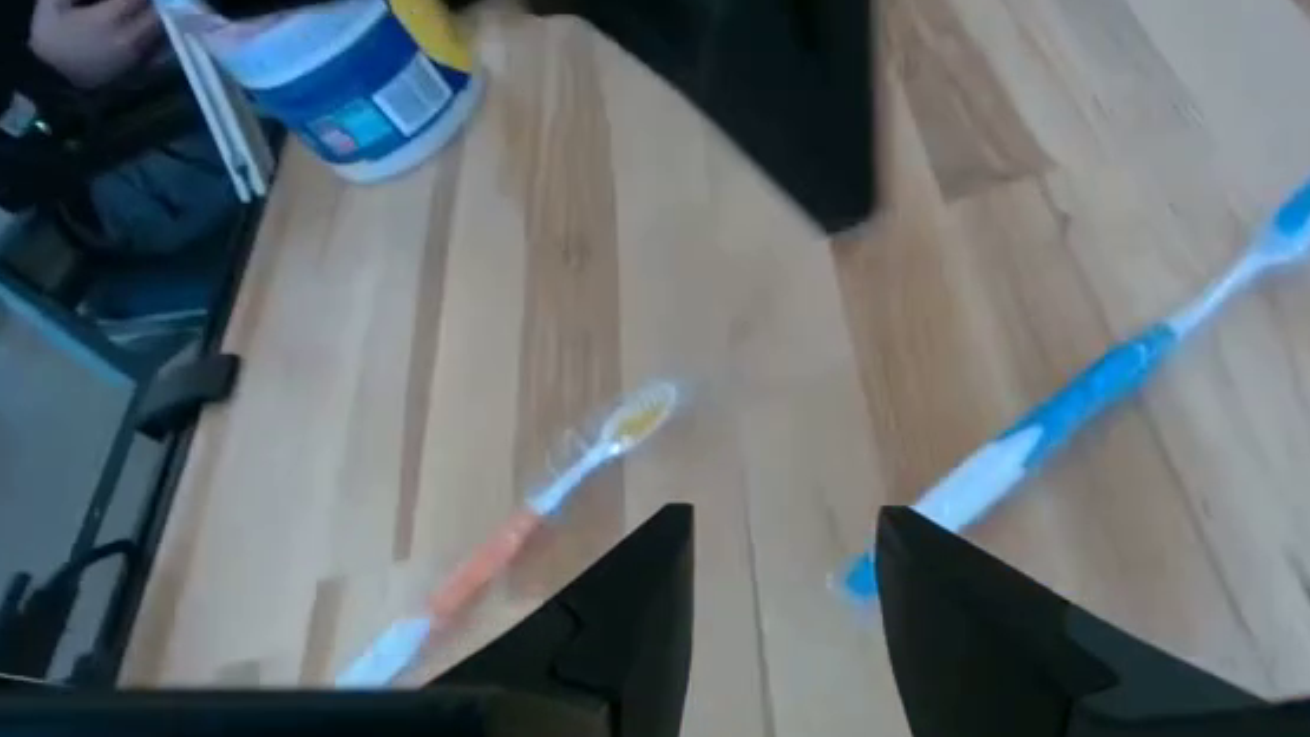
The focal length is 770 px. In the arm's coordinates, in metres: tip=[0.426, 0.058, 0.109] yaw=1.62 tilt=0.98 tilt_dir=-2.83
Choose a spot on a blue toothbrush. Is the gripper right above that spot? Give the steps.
Blue toothbrush: pixel (1013, 457)
Spot straight below the gripper: (914, 700)
Error right in the image ≈ 0.037 m
Error up in the image ≈ 0.062 m
Image right, in the arm's axes = (cos(yaw), sin(yaw)) = (cos(1.62), sin(1.62)) = (-0.049, 0.999)
Image up, in the arm's axes = (-sin(yaw), cos(yaw)) = (-0.999, -0.049)
Move = error right * image right + error up * image up = 0.037 * (-0.049, 0.999) + 0.062 * (-0.999, -0.049) = (-0.064, 0.034) m
New position = tip + move = (0.426, 0.058) + (-0.064, 0.034) = (0.362, 0.092) m
Length of the move = sqrt((-0.064)^2 + 0.034^2) = 0.072 m
Lined up (within 0.02 m)? 0.072 >= 0.02, so no
